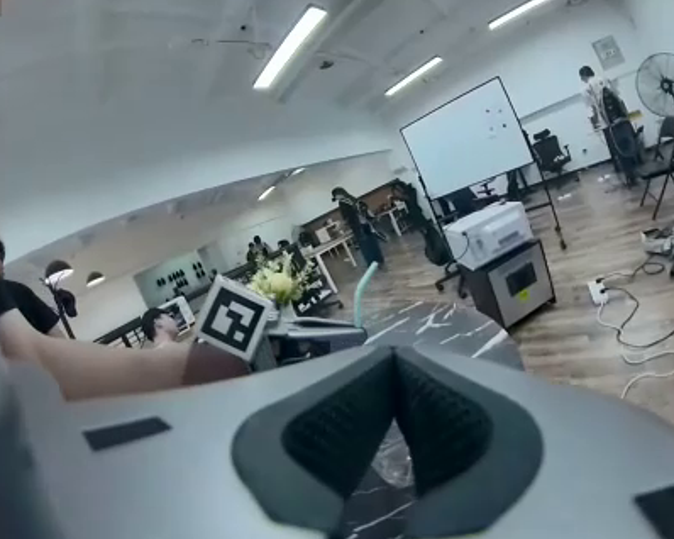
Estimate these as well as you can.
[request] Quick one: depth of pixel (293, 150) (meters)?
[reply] 4.009 m
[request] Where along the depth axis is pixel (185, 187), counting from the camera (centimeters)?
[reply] 315.0 cm
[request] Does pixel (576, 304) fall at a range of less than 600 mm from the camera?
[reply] no
